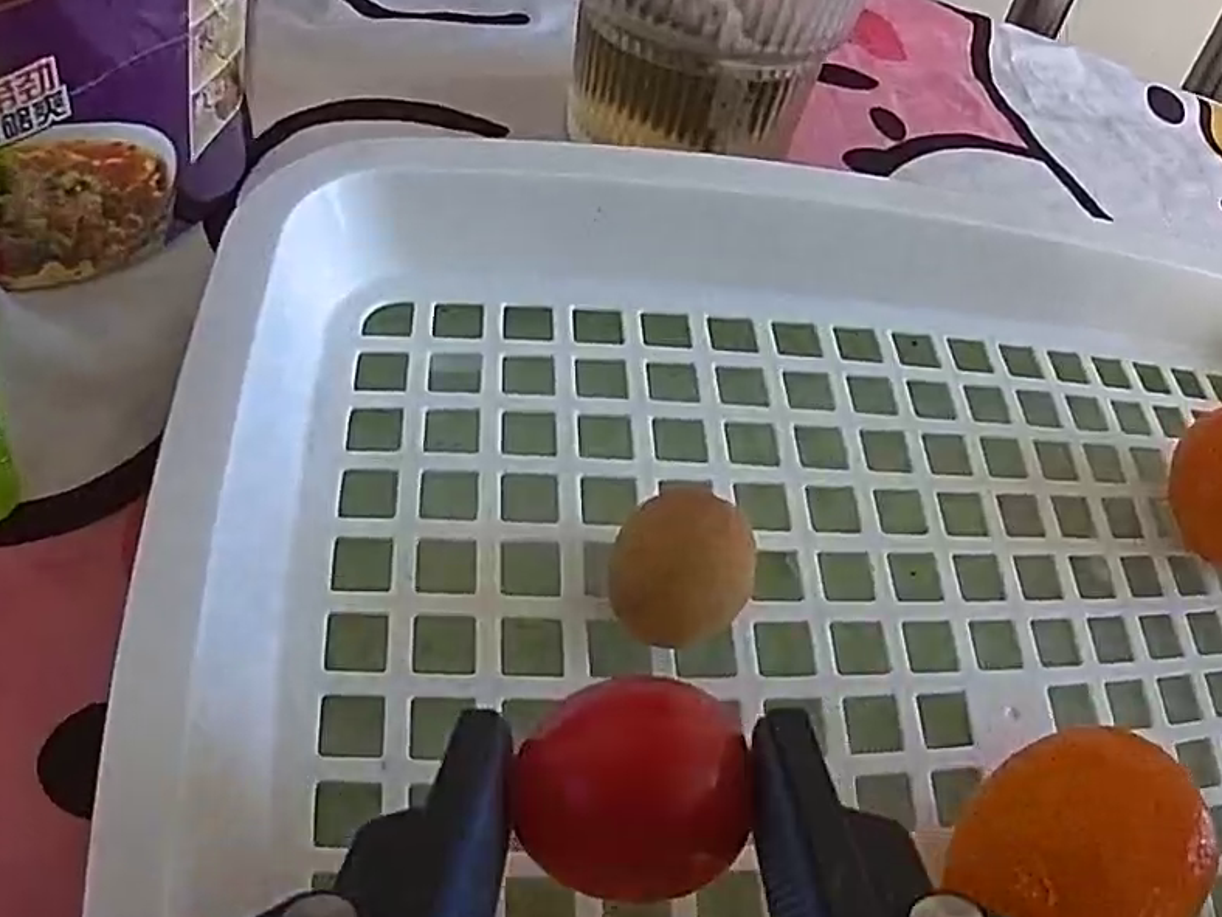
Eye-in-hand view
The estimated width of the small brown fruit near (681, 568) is 2.8 centimetres.
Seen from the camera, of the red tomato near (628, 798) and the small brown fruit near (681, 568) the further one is the small brown fruit.
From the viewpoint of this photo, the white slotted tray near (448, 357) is 20.3 centimetres away.
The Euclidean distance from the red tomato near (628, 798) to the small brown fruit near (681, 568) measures 5.9 centimetres.
